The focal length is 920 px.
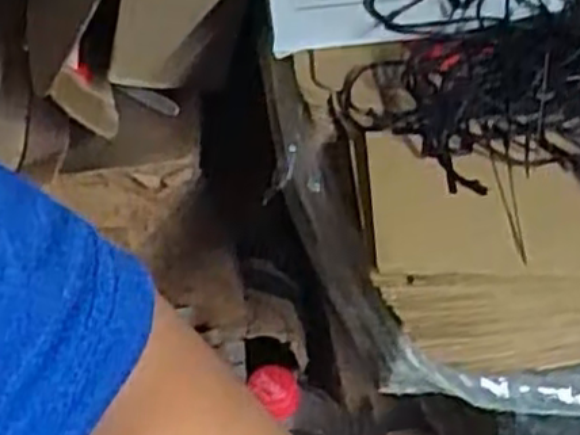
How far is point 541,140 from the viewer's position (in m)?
0.418

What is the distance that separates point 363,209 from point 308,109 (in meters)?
0.072

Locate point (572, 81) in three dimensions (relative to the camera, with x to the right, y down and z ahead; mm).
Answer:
(133, -64, 422)

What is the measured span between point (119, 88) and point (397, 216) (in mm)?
250

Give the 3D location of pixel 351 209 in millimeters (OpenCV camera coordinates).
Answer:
(28, -4, 413)

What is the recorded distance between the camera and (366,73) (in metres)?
0.447

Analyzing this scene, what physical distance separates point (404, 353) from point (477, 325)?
0.111ft

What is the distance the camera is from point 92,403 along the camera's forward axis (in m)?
0.213

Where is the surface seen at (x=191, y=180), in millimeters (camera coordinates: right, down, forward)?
(-57, -21, 539)

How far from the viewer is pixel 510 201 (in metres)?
0.402

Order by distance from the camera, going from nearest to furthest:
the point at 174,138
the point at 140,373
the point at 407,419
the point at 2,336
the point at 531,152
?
the point at 2,336 < the point at 140,373 < the point at 531,152 < the point at 174,138 < the point at 407,419

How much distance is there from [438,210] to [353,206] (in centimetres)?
3.9

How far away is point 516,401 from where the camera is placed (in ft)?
1.237

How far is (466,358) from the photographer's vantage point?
39.0cm

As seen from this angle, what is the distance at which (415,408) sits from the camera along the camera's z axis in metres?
0.608

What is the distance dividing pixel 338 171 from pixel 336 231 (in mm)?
30

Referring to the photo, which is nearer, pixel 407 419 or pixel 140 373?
pixel 140 373

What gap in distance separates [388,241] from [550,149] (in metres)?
0.093

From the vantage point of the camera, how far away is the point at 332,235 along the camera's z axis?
16.41 inches

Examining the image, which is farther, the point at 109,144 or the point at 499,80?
the point at 109,144

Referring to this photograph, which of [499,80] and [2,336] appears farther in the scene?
[499,80]

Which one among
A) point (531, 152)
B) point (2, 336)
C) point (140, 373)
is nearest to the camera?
point (2, 336)

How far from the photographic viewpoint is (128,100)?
1.902ft
